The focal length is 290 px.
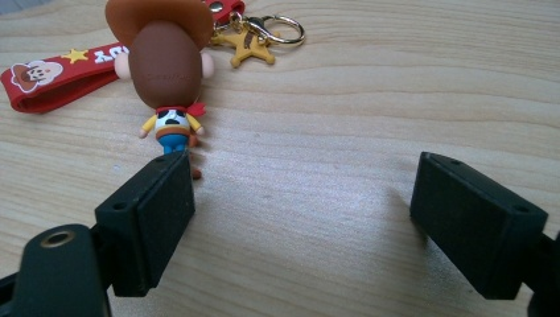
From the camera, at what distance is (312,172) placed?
0.108 metres

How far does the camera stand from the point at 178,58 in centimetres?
10.2

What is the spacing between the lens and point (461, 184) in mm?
72

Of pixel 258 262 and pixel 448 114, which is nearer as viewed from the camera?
pixel 258 262

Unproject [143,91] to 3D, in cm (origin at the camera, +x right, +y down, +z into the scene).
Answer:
(-4.8, -2.4, 10.1)

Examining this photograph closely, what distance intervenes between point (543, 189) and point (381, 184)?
60 millimetres

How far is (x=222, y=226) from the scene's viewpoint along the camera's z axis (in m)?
0.099

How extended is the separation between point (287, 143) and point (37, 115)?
10.6cm

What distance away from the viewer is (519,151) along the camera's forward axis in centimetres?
11.3

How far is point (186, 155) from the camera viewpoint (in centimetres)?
8.7

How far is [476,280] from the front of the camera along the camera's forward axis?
0.068 m

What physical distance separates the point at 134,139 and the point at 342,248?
9.0 centimetres

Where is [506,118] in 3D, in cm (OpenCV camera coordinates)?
(9.7, -1.7, 12.1)

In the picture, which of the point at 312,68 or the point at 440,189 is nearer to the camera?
the point at 440,189

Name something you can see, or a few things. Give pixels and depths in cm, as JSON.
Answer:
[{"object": "cowboy keychain", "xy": [167, 79], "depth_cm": 10.0}]

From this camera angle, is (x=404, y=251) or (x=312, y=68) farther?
(x=312, y=68)

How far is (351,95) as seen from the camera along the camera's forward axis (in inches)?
4.94

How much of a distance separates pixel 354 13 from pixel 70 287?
0.161m
